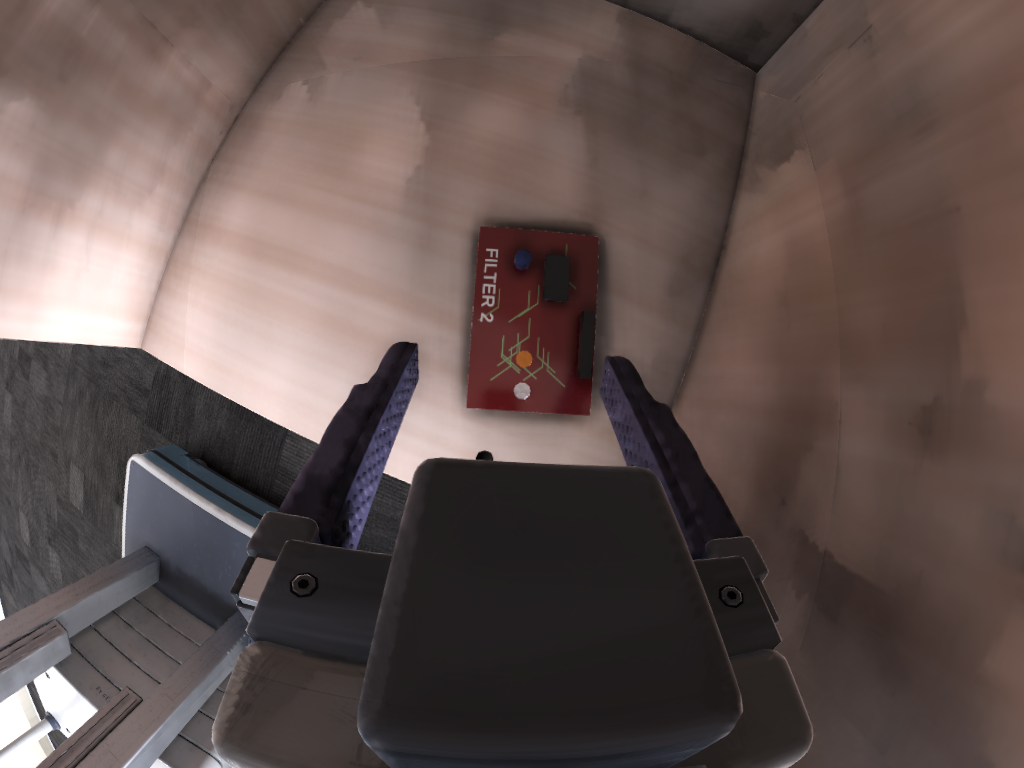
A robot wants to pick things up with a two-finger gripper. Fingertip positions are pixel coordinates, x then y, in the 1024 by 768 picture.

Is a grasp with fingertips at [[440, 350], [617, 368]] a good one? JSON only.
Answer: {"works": true}

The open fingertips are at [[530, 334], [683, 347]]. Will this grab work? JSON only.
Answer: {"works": false, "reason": "blocked"}

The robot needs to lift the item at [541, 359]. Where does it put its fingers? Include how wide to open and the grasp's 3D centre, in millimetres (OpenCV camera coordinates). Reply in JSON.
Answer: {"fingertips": [[449, 313], [613, 327]], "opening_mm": 82, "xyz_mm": [10, -31, 203]}

